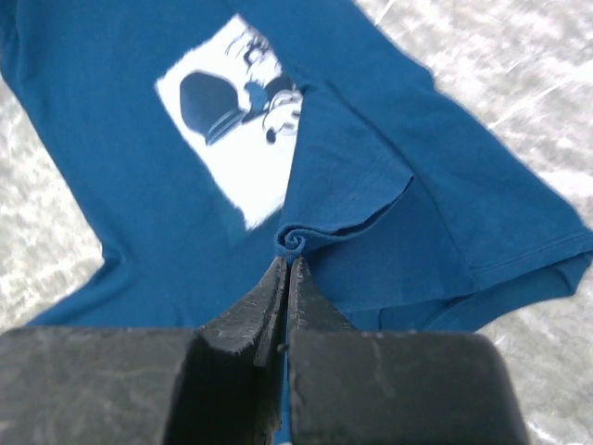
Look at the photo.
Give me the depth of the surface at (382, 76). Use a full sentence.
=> The surface at (382, 76) sits 30.7 centimeters from the camera.
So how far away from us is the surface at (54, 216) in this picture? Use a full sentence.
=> The surface at (54, 216) has a depth from the camera of 36.1 centimeters.
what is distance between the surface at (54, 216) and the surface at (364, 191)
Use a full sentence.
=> A string stretched from the surface at (54, 216) to the surface at (364, 191) would measure 31.1 centimeters.
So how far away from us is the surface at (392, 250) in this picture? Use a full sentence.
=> The range from the camera to the surface at (392, 250) is 26.6 centimeters.
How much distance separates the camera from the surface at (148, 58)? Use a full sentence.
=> The z-distance from the camera to the surface at (148, 58) is 36.4 centimeters.
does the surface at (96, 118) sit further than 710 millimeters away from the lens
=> No.
